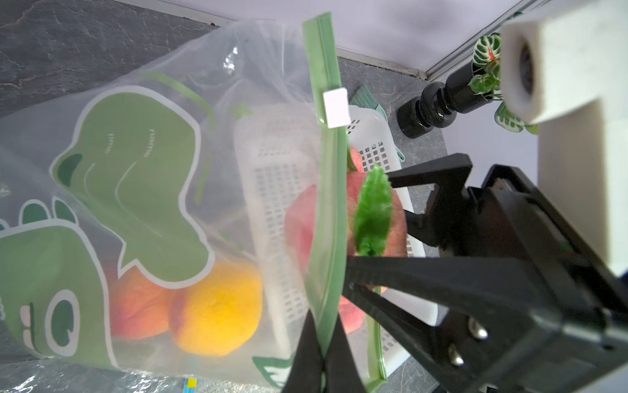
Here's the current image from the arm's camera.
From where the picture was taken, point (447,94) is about 18.9 inches away.
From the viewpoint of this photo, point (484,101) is 17.1 inches away.
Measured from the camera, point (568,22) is 2.3 inches away.
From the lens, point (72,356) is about 9.0 inches away.
